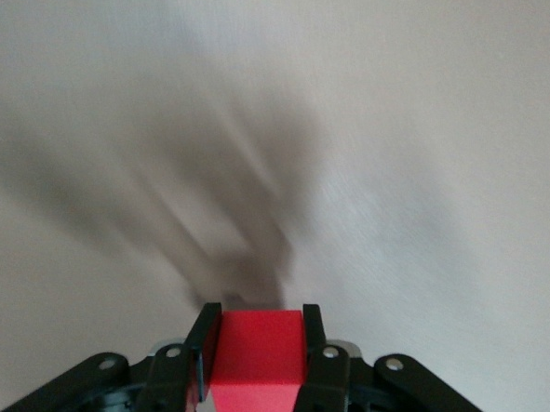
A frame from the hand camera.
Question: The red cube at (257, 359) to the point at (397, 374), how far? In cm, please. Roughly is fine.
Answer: About 5 centimeters, straight-line.

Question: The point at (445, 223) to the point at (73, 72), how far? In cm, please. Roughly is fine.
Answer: About 17 centimeters, straight-line.

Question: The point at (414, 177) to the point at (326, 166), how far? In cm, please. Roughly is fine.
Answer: About 4 centimeters, straight-line.

